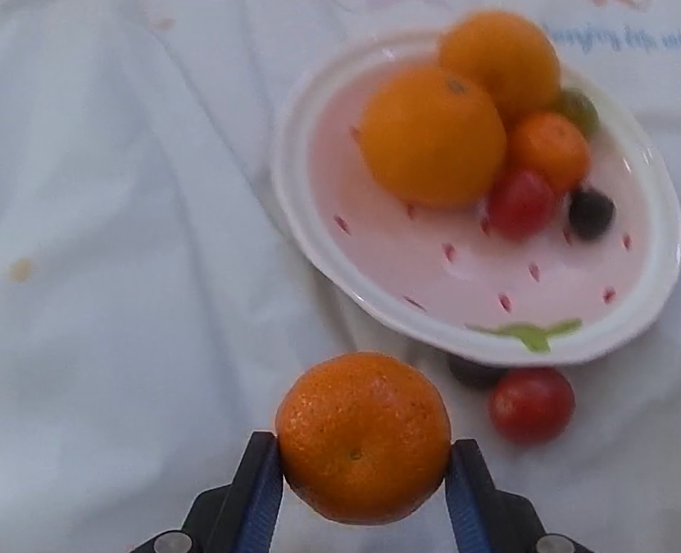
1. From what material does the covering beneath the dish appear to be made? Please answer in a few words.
White fabric, apparently cloth.
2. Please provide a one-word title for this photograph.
Fruit
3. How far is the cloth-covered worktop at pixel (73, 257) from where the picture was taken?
0.184m
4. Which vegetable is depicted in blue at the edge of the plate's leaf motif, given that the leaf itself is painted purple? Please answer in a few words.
The leaf motif is green, and no blue vegetable is depicted.
